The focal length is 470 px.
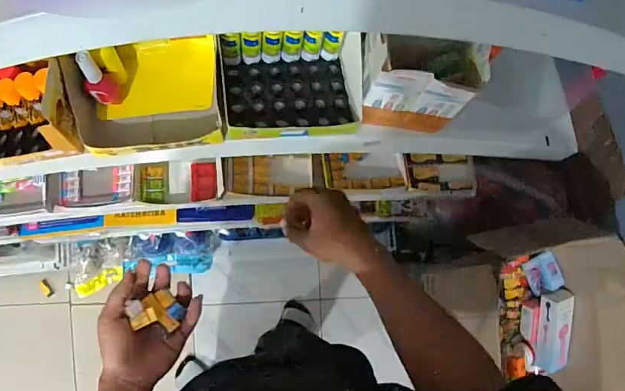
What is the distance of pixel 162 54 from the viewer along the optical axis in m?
0.458

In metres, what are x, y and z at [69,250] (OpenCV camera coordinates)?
(-0.676, 0.139, 1.175)

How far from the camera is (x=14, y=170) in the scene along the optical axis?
1.360 ft

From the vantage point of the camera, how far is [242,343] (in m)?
1.390

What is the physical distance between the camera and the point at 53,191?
701 mm

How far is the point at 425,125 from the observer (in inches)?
19.17

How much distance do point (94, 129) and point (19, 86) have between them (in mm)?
90

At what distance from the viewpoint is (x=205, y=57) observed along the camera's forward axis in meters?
0.456

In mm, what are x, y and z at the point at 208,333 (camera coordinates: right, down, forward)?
(-318, 425, 1375)

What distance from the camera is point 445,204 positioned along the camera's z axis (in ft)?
3.586

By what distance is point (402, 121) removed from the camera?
0.474 m

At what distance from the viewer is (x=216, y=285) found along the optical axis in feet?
4.551

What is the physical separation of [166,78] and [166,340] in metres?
0.282

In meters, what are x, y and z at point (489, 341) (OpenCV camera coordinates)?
(0.269, 0.196, 0.633)
